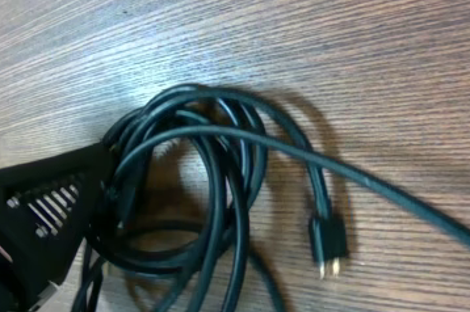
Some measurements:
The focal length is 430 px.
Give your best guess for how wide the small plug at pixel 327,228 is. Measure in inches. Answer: 0.6 inches
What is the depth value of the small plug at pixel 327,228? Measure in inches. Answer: 7.3 inches
